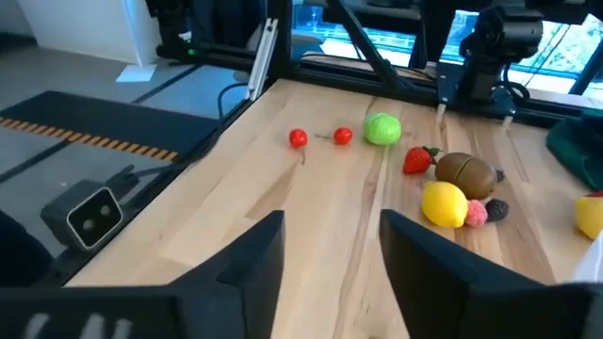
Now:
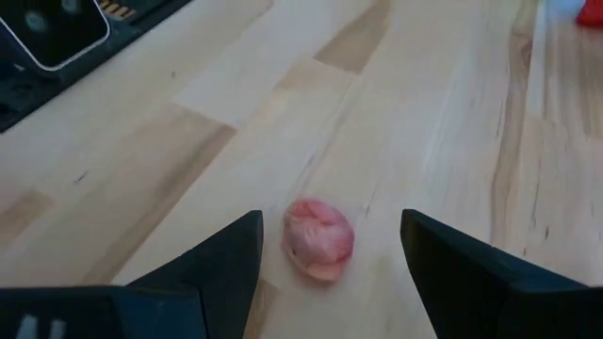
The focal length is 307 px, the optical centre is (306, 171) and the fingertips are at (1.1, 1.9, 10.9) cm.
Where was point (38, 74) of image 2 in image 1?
[80, 250]
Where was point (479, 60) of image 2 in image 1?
[343, 205]
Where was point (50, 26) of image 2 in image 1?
[94, 224]
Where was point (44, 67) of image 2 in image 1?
[87, 247]
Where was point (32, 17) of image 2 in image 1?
[86, 222]
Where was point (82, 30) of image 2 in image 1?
[109, 221]
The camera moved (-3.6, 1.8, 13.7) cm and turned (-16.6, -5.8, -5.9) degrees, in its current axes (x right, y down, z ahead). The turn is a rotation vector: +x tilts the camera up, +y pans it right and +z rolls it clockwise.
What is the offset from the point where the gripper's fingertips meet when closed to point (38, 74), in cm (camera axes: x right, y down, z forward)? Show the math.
Match in image 1: (80, 250)
Lens distortion: small
Without the rotation = (80, 250) rotated by (16.6, 5.8, 5.9) degrees = (127, 137)
Parallax in x = 127 - 38 = 89 px
Pixels from centre = 127 - 306 = -179 px
Depth = (focal length * move right - pixels from centre * move ahead) / parallax = (307 * (-3.6) - (-179) * 13.7) / 89 = (-1105.2 - (-2452.3)) / 89 = 1347.1 / 89 = 15.1 cm
Right of the camera: about -13.4 cm
Down from the camera: about -4.8 cm
Offset = (right, down, depth) - fingertips = (-13.4, -4.8, 15.1) - (1.1, 1.9, 10.9) = (-14.5, -6.7, 4.2) cm
Would the fingertips close on that exact spot? no
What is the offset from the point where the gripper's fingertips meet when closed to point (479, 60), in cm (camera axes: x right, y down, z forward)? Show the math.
Match in image 1: (343, 205)
Lens distortion: small
Without the rotation = (343, 205) rotated by (16.6, 5.8, 5.9) degrees = (376, 121)
Parallax in x = 376 - 479 = -103 px
Pixels from centre = 376 - 306 = 70 px
Depth = (focal length * move right - pixels from centre * move ahead) / parallax = (307 * (-3.6) - 70 * 13.7) / (-103) = (-1105.2 - 959) / (-103) = -2064.2 / (-103) = 20.0 cm
Right of the camera = (x - centre x) * depth / focal length = (479 - 306) * 20.0 / 307 = 11.3 cm
Down from the camera = (y - centre y) * depth / focal length = (60 - 171) * 20.0 / 307 = -7.2 cm
Offset = (right, down, depth) - fingertips = (11.3, -7.2, 20.0) - (1.1, 1.9, 10.9) = (10.2, -9.1, 9.1) cm
Would the fingertips close on that exact spot? no
